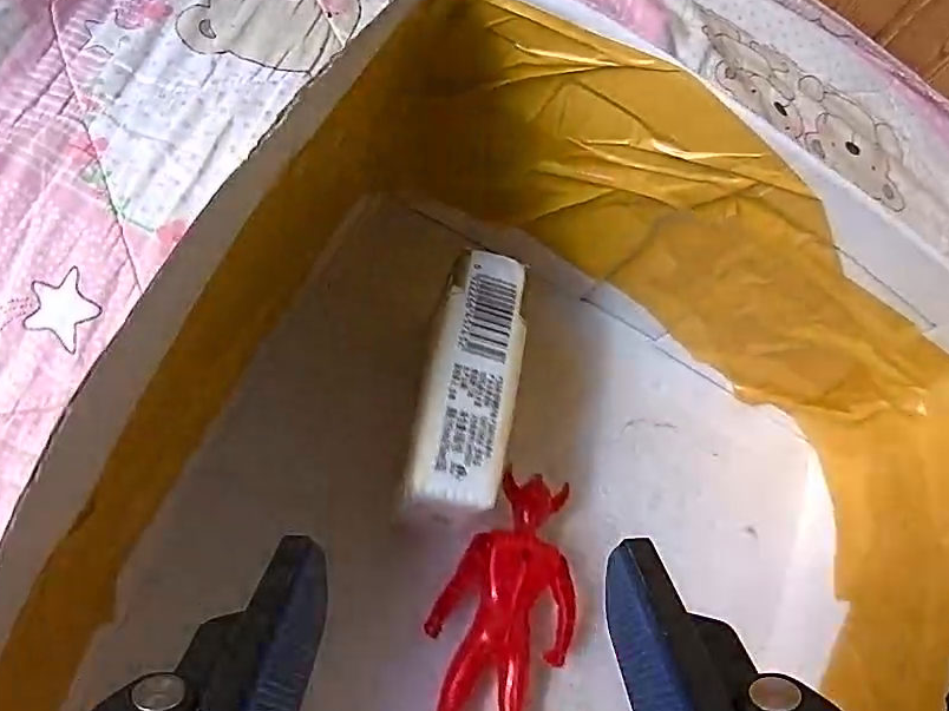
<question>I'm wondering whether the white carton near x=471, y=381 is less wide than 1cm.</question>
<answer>No</answer>
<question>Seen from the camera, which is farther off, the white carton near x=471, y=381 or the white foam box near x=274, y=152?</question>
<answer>The white carton</answer>
